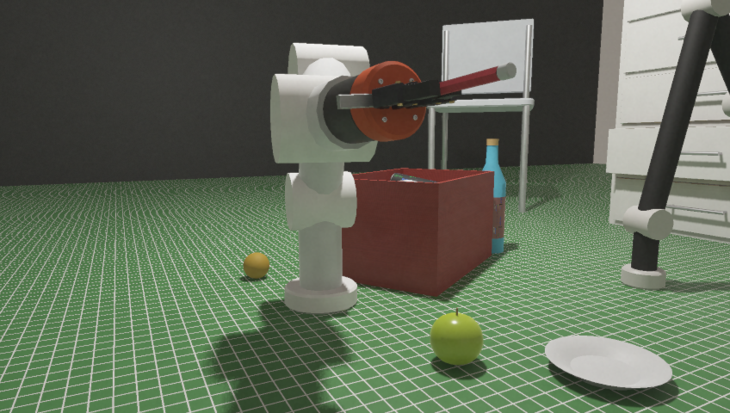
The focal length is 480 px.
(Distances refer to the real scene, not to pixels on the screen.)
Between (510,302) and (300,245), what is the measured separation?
40.1 cm

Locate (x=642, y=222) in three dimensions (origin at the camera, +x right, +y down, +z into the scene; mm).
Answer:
(552, 32, 952)

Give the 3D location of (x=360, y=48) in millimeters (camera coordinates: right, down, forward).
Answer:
(-7, -249, 753)

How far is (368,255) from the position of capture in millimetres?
991

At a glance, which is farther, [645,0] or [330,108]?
[645,0]

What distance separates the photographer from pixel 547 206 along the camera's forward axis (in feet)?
7.06

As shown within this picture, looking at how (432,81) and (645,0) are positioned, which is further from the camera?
(645,0)

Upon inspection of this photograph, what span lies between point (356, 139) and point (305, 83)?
0.334 ft

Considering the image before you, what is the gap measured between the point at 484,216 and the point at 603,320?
0.42m

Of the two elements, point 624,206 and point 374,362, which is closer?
point 374,362

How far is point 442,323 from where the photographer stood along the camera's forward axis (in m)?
0.64

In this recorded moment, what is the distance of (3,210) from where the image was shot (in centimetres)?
207.1

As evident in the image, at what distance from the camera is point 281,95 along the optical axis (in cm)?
51.2

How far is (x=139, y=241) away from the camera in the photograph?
1434 millimetres

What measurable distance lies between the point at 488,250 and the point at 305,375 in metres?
0.73

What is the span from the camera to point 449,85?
14.40 inches

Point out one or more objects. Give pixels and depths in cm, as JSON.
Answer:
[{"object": "plate", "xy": [608, 362], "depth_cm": 64.2}, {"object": "pencil", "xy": [479, 78], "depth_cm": 33.9}, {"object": "ball", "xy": [256, 265], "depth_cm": 102.0}]

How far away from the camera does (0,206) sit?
2.21 metres
